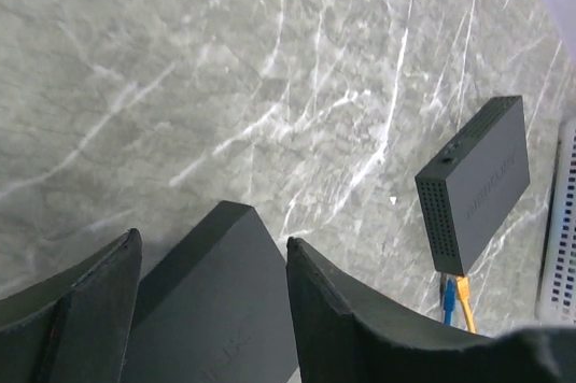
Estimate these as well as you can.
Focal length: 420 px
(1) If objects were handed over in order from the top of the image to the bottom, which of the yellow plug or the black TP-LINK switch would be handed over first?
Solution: The black TP-LINK switch
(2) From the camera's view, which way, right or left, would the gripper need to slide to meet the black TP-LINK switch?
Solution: Right
